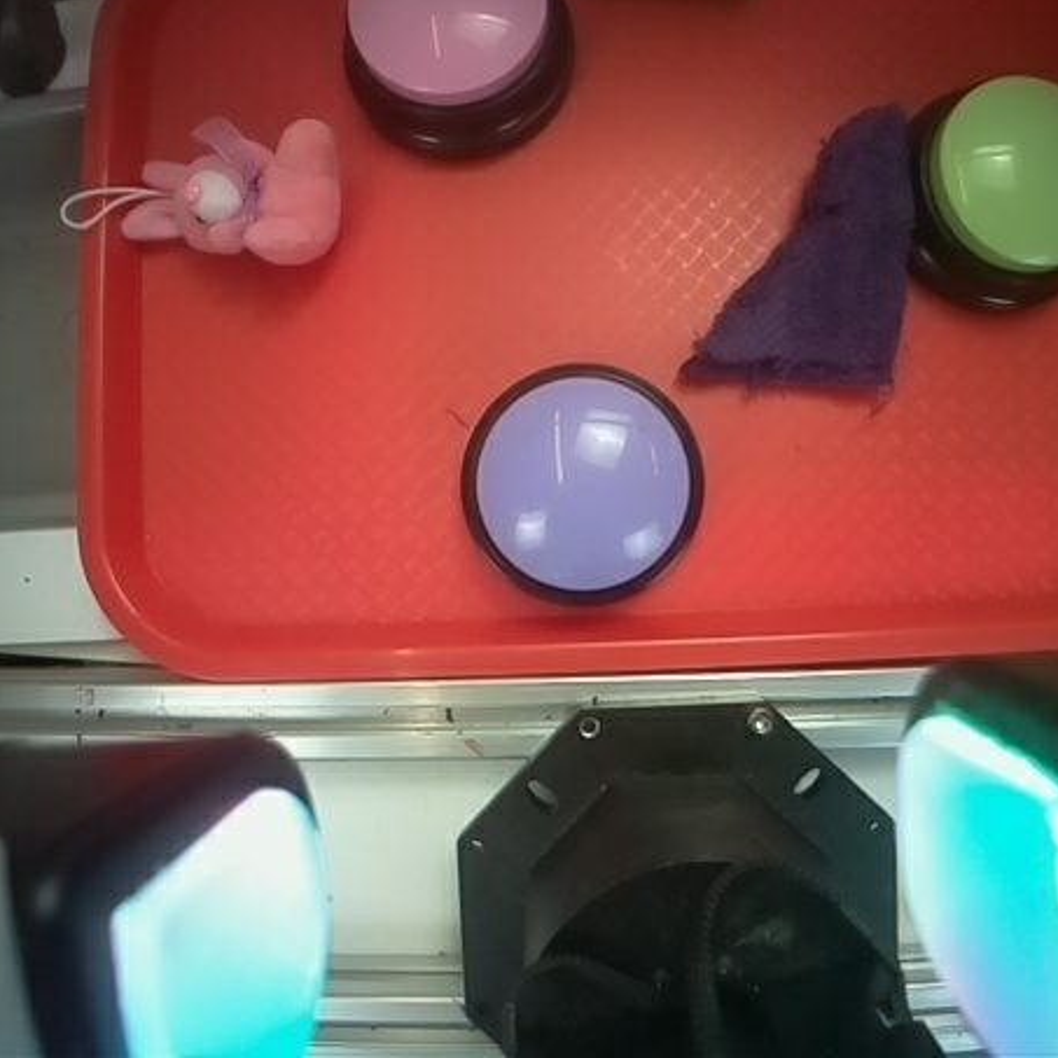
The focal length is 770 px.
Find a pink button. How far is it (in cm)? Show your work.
Location: (454, 33)
Edge pixels: (349, 22), (547, 22)
Span in pixels = 547 - 349 = 198 px
Physical span ≈ 7.3 cm
Depth = focal length * physical span / span in pixels = 770 * 7.3 / 198 = 28.4 cm
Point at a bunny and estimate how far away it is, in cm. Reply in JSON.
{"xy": [255, 192], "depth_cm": 27.7}
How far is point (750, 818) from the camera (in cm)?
24.7
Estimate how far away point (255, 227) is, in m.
0.267
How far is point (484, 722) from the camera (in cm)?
29.0
